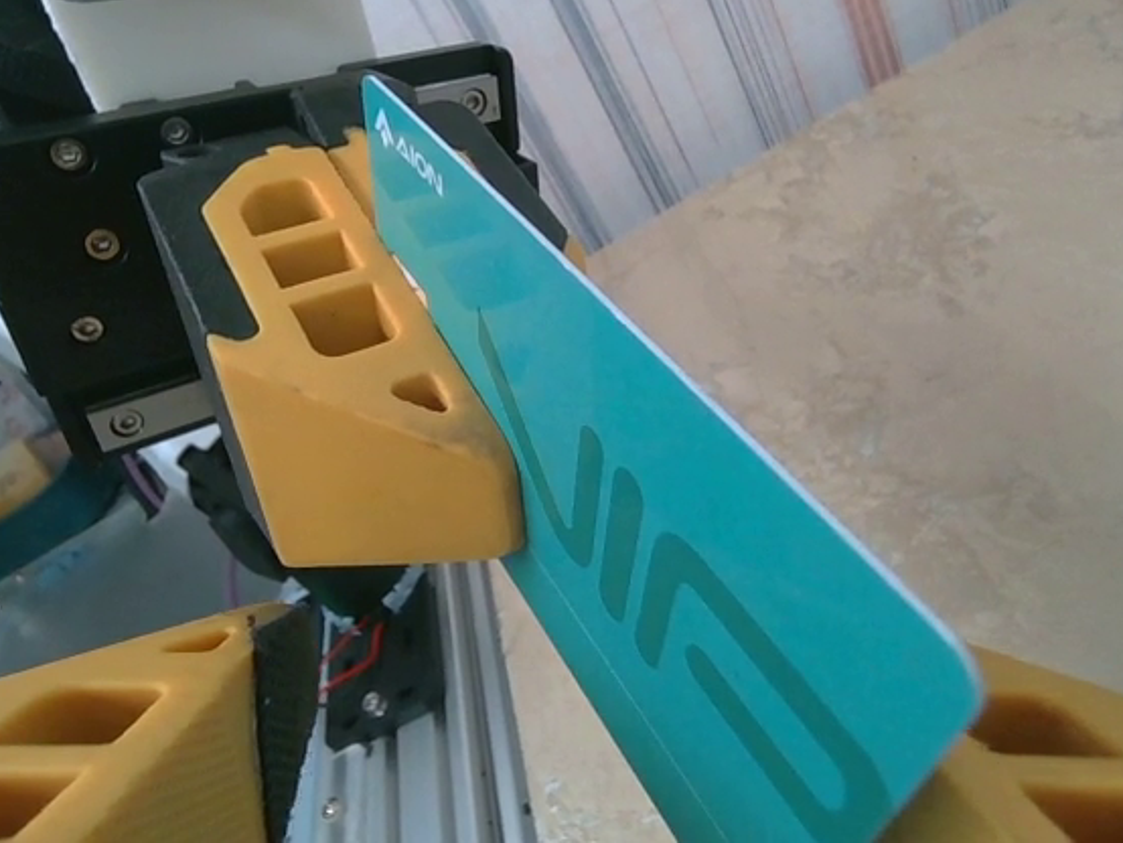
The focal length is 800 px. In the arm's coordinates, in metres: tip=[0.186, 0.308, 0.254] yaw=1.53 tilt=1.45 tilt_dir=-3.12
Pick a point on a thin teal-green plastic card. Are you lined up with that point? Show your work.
Thin teal-green plastic card: pixel (678, 552)
Going straight down, the gripper lands at: (546, 639)
Offset right in the picture ≈ 0.024 m
Offset up in the picture ≈ -0.014 m, after correcting for the viewing angle (in raw pixels, the point is above the landing spot)
Picture right, in the arm's axes = (cos(yaw), sin(yaw)) = (cos(1.53), sin(1.53)) = (0.041, 0.999)
Picture up, in the arm's axes = (-sin(yaw), cos(yaw)) = (-0.999, 0.041)
Move = offset right × picture right + offset up × picture up = 0.024 × (0.041, 0.999) + (-0.014) × (-0.999, 0.041) = (0.015, 0.023) m
New position = tip + move = (0.186, 0.308) + (0.015, 0.023) = (0.201, 0.331) m
Distance to move = √(0.015² + 0.023²) = 0.027 m
Lined up (within 0.02 m)? 0.027 ≥ 0.02, so no
